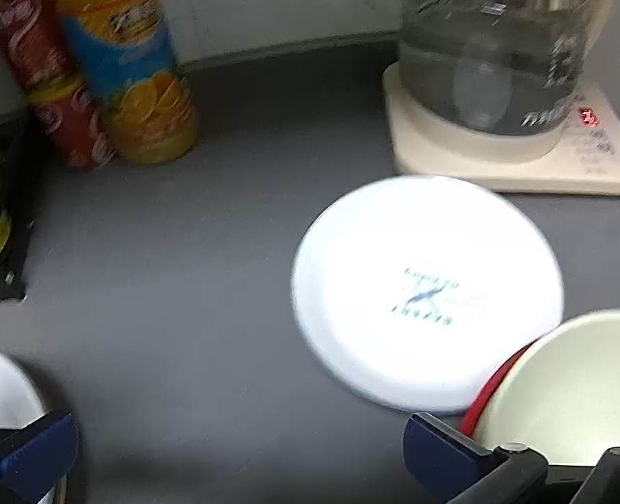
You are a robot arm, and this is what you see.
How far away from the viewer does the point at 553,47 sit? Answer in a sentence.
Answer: I'd say 291mm.
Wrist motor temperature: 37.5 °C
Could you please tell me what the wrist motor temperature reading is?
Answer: 37.5 °C
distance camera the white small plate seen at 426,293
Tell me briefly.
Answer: 333mm or so.
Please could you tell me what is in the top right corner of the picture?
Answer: It is a clear glass kettle sitting on a cream-coloured base.
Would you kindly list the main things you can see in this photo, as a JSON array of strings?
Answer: ["white plate", "pale bowl", "glass kettle on a cream base", "orange drink bottle", "red cans", "grey countertop", "gripper fingers"]
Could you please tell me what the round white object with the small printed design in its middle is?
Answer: It appears to be a plate, possibly lying upside down.
